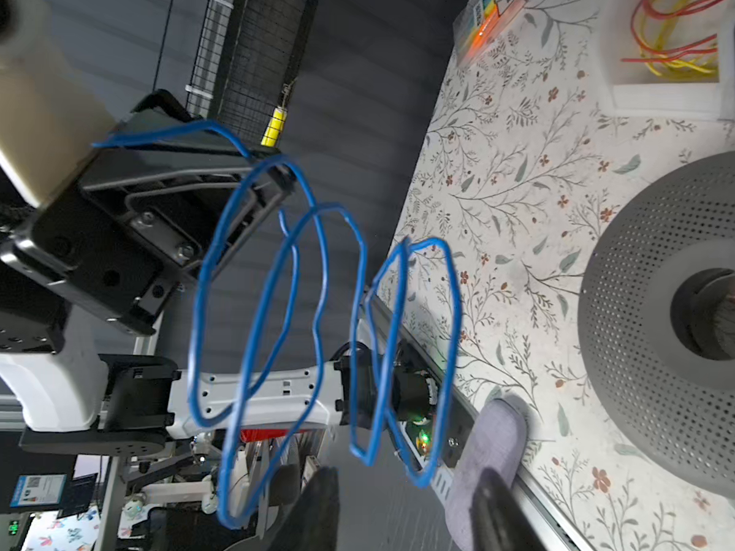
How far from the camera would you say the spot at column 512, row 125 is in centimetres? ~53.9 cm
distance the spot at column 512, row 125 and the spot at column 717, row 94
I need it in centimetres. ~28.1 cm
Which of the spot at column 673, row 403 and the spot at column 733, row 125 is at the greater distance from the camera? the spot at column 733, row 125
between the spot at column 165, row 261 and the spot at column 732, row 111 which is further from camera the spot at column 732, row 111
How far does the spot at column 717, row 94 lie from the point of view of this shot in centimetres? ~27.3 cm
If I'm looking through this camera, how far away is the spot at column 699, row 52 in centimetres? ~29.5 cm
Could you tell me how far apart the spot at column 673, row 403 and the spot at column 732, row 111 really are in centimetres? ~20.1 cm
